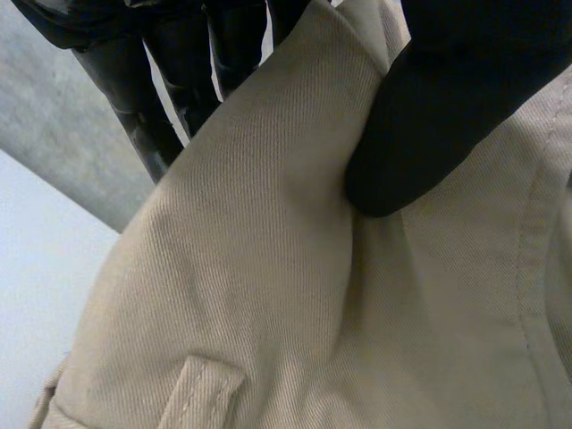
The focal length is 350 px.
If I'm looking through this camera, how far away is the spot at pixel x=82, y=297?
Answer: 37.0 cm
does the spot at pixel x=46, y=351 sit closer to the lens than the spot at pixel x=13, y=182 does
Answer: Yes
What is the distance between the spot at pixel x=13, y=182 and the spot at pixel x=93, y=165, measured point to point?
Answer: 9.3 cm
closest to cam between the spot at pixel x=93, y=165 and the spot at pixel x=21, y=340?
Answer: The spot at pixel x=21, y=340
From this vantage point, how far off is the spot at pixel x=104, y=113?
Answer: 46.5 cm
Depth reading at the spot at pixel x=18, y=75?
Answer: 43.7 cm
